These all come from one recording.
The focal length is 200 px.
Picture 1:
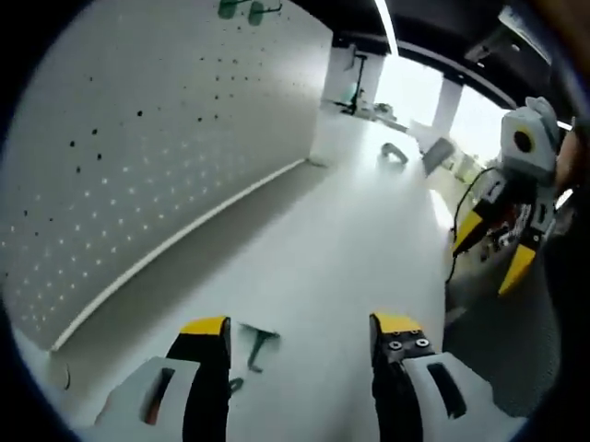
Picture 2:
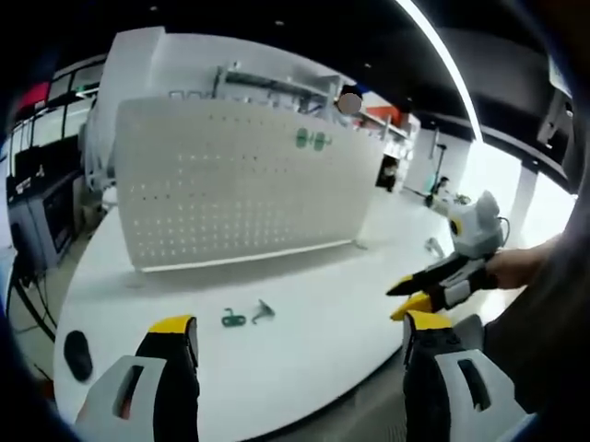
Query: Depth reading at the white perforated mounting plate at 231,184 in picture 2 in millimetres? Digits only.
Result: 383
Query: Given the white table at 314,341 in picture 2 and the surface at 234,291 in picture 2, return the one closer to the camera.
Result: white table at 314,341 in picture 2
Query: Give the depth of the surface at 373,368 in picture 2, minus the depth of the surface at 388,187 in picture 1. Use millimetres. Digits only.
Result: -206
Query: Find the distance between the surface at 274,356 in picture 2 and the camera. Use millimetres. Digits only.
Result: 267
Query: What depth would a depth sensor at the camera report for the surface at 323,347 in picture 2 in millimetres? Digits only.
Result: 298
